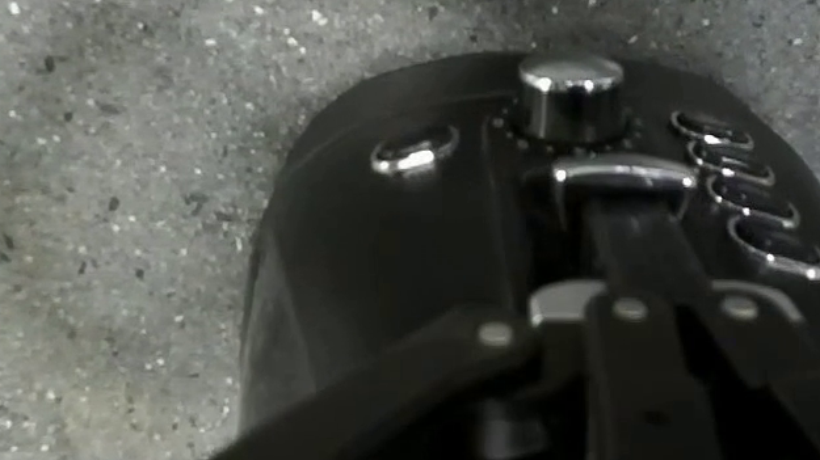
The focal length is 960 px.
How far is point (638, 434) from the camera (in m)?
0.09
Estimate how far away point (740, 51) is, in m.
0.28
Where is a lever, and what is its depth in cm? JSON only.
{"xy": [623, 176], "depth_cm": 18.0}
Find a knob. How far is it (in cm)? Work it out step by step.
Pixel: (572, 100)
Opposite edges: (520, 103), (619, 100)
Size in the image = sqrt((619 - 520)^2 + (103 - 100)^2) = 99 px
Physical size: about 2.1 cm
Depth = focal length * physical size / size in the image = 960 * 2.1 / 99 = 20.4 cm
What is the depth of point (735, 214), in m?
0.20
